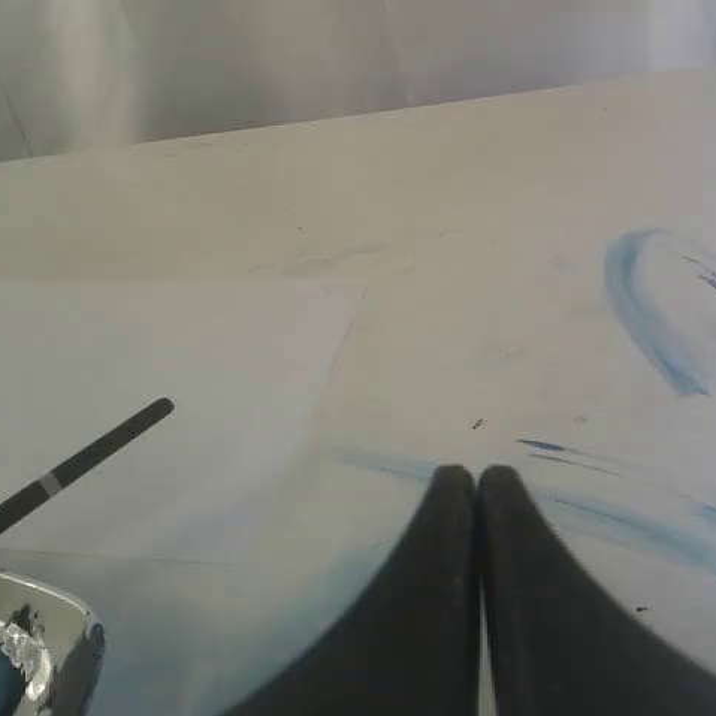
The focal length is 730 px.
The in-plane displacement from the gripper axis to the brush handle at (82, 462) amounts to 162 mm to the left and 93 mm down.
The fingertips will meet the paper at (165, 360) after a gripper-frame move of 169 mm to the left, 93 mm down and 293 mm forward.
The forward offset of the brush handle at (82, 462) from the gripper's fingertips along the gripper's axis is 180 mm.
